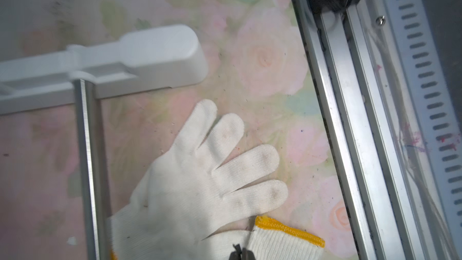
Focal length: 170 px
Estimate the left/right move needed to align the gripper with the clipped glove at (187, 198). Give it in cm. No need to be exact. -> Left: 6 centimetres.
would 4 centimetres of forward travel leave the gripper short of the clipped glove at (187, 198)
True or false? -> True.
